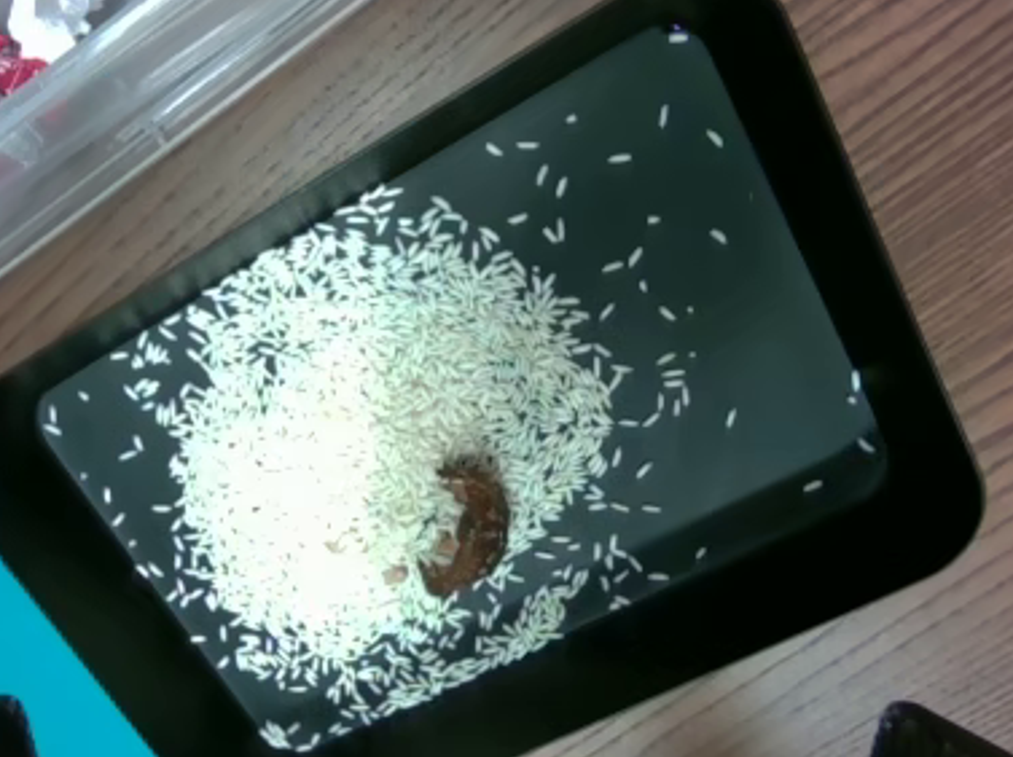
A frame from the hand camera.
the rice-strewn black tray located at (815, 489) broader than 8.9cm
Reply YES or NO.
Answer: YES
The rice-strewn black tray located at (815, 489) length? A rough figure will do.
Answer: 27cm
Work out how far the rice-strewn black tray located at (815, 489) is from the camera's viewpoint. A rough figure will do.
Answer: 29cm
